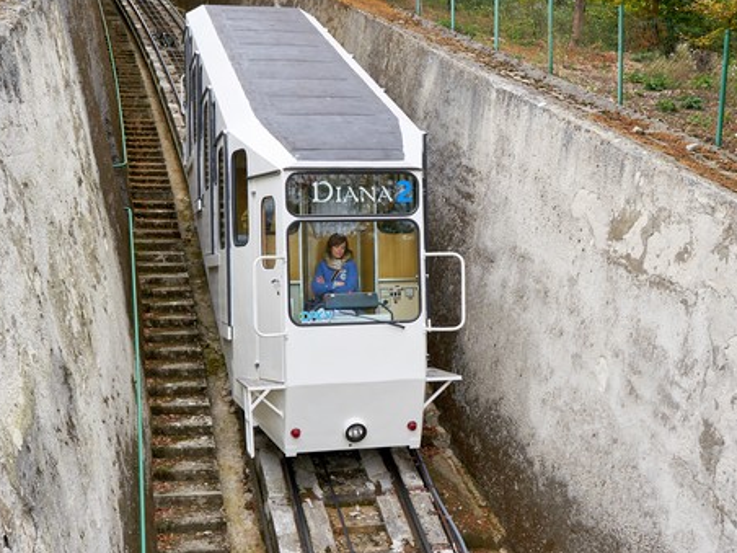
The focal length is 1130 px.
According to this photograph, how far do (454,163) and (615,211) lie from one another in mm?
4191

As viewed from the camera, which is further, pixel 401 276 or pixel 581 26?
pixel 581 26

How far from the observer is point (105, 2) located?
107 ft

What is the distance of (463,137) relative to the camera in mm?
14009

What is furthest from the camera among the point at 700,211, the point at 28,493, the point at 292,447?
the point at 292,447

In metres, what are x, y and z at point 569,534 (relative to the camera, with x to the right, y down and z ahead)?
(1.88, 2.41, 10.55)

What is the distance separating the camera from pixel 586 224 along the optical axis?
10.8 metres

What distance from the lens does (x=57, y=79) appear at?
498 inches

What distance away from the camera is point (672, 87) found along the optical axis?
1518 cm

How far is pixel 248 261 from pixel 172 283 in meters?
4.25

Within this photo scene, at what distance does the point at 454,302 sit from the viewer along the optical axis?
45.9 ft

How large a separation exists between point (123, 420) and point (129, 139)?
10.2 metres

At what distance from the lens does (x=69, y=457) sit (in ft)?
25.0

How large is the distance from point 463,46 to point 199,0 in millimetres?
21845

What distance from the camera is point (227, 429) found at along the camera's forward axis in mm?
13299

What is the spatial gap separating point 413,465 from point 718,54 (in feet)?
25.1

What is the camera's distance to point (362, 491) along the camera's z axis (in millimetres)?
12108

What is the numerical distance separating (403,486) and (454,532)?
88 cm

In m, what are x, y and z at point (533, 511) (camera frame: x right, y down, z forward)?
(1.67, 2.36, 11.38)

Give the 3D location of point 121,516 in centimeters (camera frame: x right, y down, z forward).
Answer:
(-202, 197, 959)

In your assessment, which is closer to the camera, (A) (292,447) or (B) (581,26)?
(A) (292,447)

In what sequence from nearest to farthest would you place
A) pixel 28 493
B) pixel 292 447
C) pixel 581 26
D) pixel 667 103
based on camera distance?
1. pixel 28 493
2. pixel 292 447
3. pixel 667 103
4. pixel 581 26

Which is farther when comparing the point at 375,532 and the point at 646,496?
the point at 375,532
